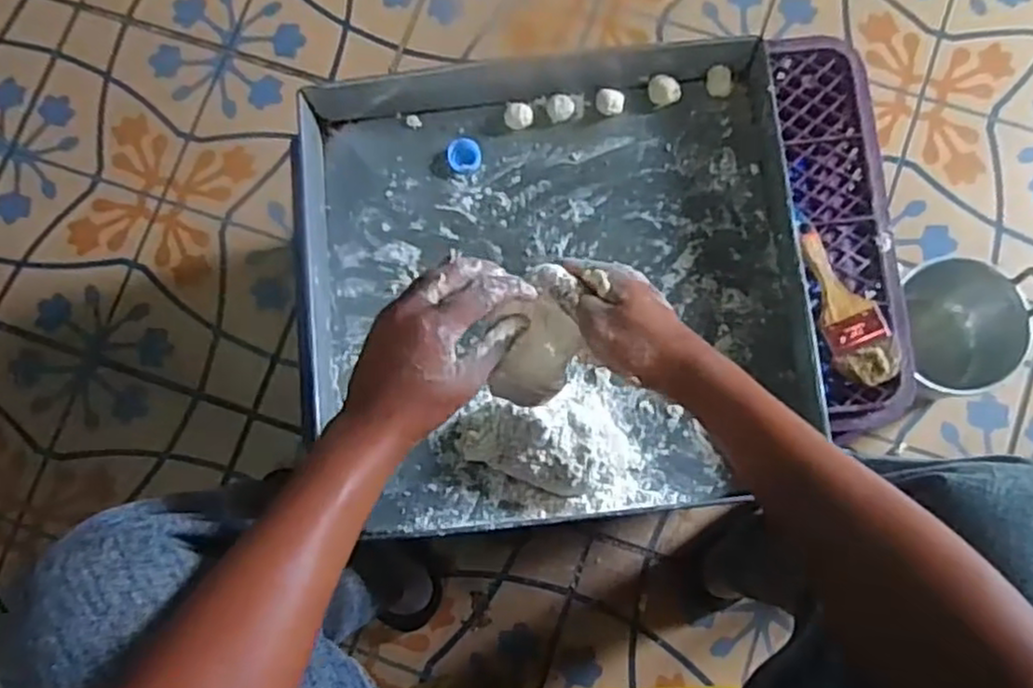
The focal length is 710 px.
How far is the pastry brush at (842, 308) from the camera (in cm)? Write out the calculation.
Edges: (810, 226), (870, 387)
Physical size across the view: about 16.7 cm
Size in pixels = sqrt((870 - 810)^2 + (387 - 226)^2) = 172 px
Distance = focal length * physical size / size in pixels = 710 * 16.7 / 172 = 68.9 cm
